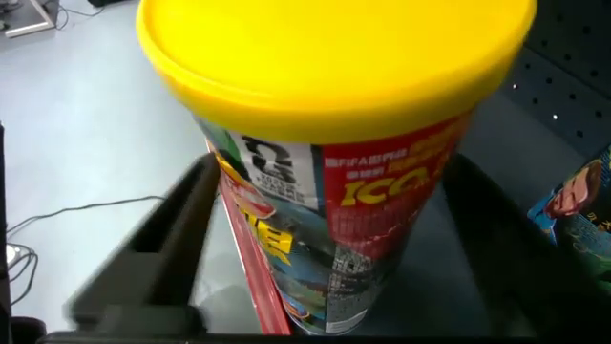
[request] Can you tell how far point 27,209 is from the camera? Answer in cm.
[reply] ~131.9cm
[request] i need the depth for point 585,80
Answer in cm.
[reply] ~23.2cm
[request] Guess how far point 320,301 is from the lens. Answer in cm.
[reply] ~13.6cm
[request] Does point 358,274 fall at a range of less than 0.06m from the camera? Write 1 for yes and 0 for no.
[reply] 0
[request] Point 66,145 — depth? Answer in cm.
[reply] ~148.1cm
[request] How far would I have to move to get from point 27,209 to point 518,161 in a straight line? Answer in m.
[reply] ~1.702m
